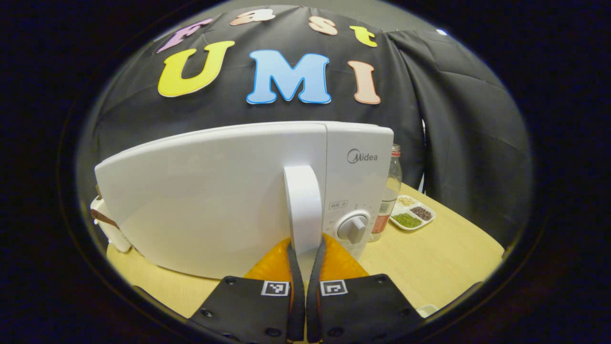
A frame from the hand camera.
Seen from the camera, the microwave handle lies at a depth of 9.9 centimeters.
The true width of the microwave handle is 2.2 centimeters.
